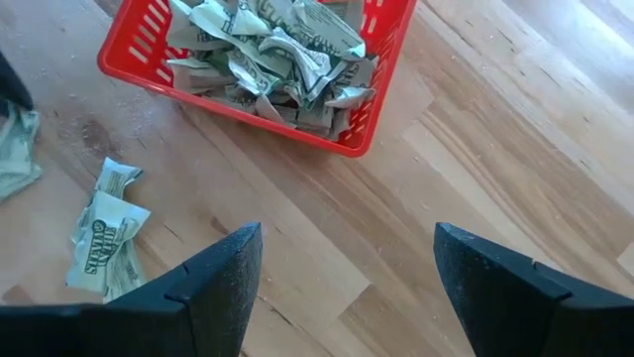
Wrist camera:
If the hand keeps moving straight where it points, how far until the fingertips are level with the basket at (x=135, y=51) in cm? Write numbers in words.
Answer: Eleven centimetres.
Shift needed to aim at the basket at (x=135, y=51), excluding any forward motion in cm? Write numbers in words.
Answer: Twelve centimetres to the left, then six centimetres up.
Relative to where the hand is now, is the paper at (x=21, y=172) left or right?
Answer: Left.
Is the paper at (x=21, y=172) beyond where the jaws end up after a 17 centimetres advance along their pointing direction? Answer yes or no.
Answer: No.
